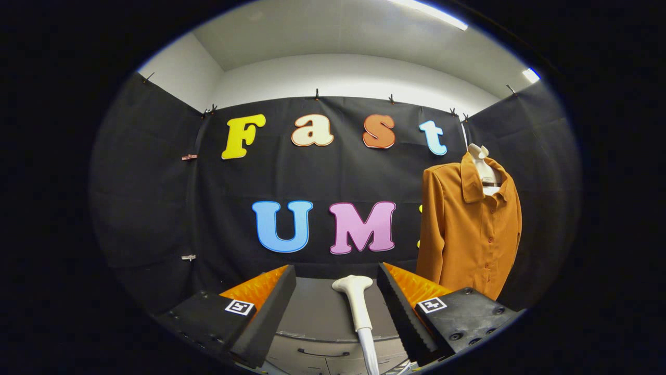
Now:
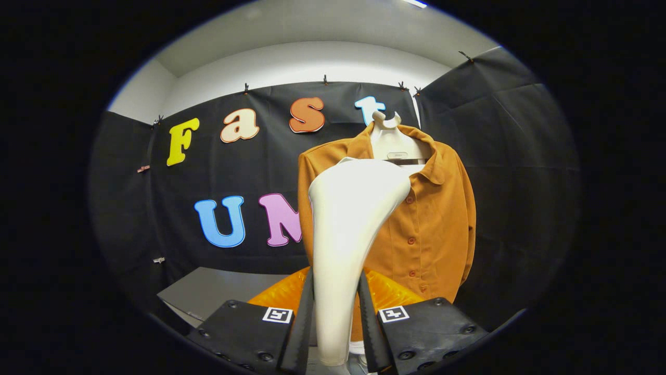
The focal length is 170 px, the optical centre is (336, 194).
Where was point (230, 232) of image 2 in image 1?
[290, 237]
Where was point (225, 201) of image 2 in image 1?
[291, 204]
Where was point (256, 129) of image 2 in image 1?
[330, 137]
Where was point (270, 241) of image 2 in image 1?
[333, 249]
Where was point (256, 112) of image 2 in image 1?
[330, 120]
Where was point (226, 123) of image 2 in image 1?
[297, 125]
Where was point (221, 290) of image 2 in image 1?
[310, 298]
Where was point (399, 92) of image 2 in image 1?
[451, 118]
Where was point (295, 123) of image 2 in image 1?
[368, 138]
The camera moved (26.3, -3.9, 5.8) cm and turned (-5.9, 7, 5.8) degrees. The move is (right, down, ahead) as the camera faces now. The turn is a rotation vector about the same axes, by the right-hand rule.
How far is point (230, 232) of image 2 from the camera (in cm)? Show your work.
In image 1: (290, 237)
Lens distortion: too large to triangulate
Estimated depth ≈ 79.1 cm
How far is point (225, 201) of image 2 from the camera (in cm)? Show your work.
In image 1: (291, 204)
Lens distortion: too large to triangulate
Estimated depth ≈ 78.3 cm
